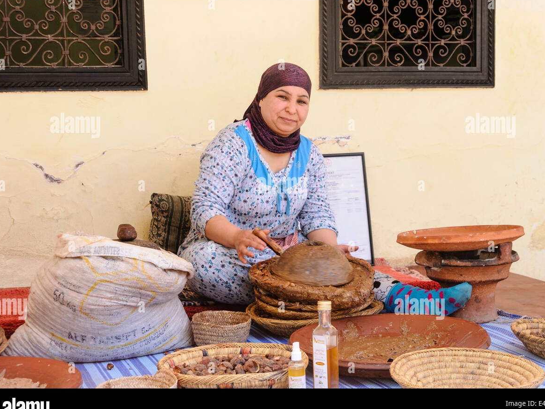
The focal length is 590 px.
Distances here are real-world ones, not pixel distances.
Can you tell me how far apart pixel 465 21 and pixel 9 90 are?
325 centimetres

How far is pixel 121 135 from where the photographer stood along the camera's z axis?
13.0 feet

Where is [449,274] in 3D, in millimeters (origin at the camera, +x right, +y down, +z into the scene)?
(910, 363, 3009)

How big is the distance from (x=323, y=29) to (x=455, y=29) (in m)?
1.02

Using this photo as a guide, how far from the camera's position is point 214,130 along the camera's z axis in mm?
4104

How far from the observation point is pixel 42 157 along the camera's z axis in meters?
3.87

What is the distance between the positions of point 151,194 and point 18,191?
853mm

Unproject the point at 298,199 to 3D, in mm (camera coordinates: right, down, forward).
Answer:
(146, -26, 3348)

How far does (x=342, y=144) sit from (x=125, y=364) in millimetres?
2394

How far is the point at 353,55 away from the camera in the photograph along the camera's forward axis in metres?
4.26

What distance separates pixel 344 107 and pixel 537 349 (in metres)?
2.32

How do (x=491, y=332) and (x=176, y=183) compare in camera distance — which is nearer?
(x=491, y=332)

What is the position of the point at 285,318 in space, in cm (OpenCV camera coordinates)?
(6, 53, 271)

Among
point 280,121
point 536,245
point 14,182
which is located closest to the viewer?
point 280,121

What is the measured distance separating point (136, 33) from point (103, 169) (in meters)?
0.93

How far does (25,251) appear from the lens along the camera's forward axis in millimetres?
3896

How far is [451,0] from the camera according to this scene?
4305mm

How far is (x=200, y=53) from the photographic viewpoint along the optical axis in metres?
4.05

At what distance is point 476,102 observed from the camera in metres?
4.41

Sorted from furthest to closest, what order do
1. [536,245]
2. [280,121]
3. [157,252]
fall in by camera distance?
[536,245] > [280,121] > [157,252]

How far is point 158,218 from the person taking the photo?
3.77 metres

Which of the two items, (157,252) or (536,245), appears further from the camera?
(536,245)
